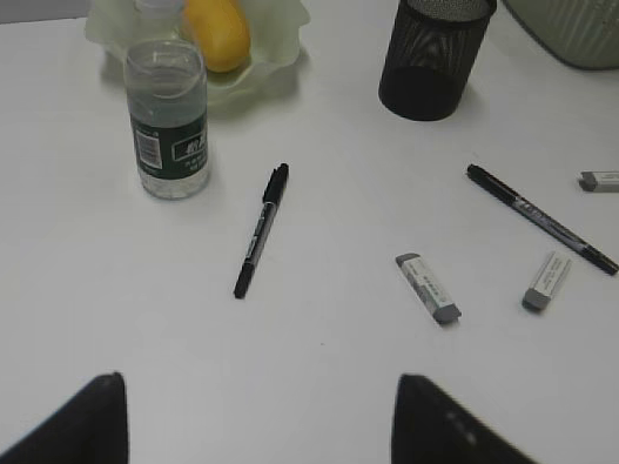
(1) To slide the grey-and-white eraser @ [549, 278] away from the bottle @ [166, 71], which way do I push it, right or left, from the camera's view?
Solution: right
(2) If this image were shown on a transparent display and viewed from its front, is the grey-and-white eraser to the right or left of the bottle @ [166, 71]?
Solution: right
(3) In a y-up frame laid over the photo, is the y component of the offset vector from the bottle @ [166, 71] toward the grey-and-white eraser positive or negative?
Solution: negative
